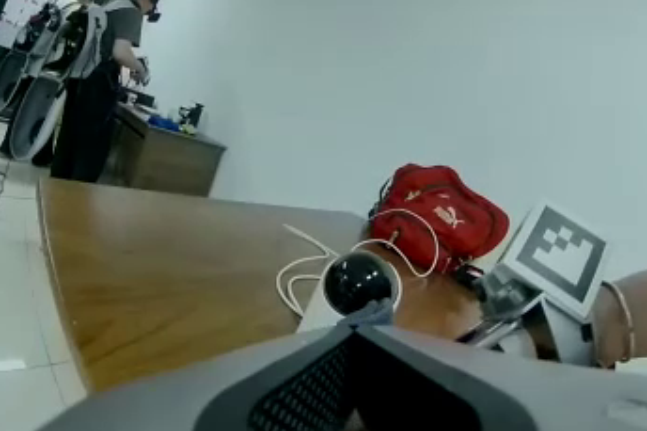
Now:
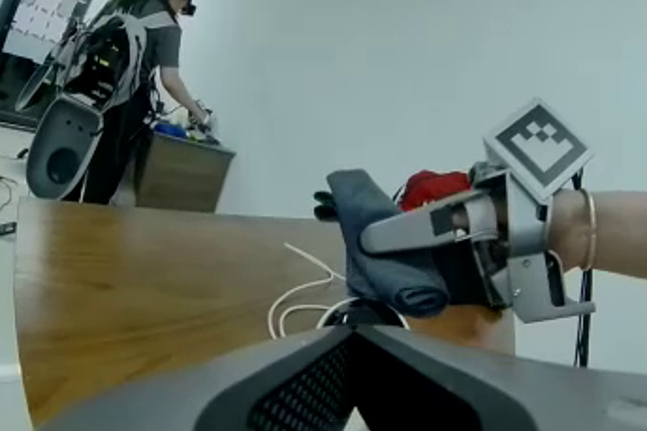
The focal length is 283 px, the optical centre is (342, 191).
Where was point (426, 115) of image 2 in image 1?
[412, 112]
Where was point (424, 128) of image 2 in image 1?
[410, 124]
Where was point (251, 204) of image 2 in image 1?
[248, 193]
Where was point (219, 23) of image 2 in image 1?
[209, 17]
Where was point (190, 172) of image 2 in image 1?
[181, 165]
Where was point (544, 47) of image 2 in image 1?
[525, 50]
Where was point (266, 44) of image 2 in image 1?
[257, 40]
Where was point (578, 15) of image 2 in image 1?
[558, 20]
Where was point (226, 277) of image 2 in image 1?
[235, 250]
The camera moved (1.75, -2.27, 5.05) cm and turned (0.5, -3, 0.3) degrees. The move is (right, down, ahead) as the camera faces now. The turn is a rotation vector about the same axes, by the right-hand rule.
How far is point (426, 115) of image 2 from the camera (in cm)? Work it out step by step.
In image 1: (412, 112)
Lens distortion: small
Corrected for the turn = (412, 112) rotated by (-0.5, 3, -0.3) degrees = (427, 113)
Disparity in y = 113 - 115 = -2 px, too small to triangulate
Estimated depth ≈ 103.0 cm
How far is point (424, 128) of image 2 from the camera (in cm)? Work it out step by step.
In image 1: (410, 124)
Lens distortion: small
Corrected for the turn = (410, 124) rotated by (-0.5, 3, -0.3) degrees = (425, 125)
Disparity in y = 125 - 128 = -3 px, too small to triangulate
Estimated depth ≈ 102.9 cm
